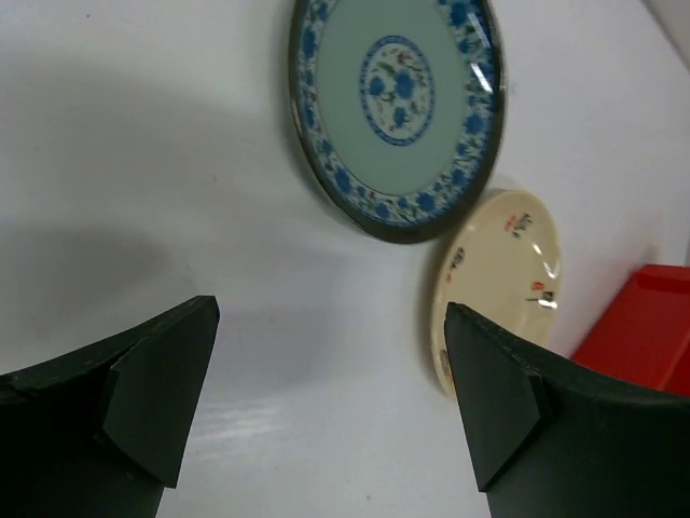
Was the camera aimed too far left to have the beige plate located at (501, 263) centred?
Yes

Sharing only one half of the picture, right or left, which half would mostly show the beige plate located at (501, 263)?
Right

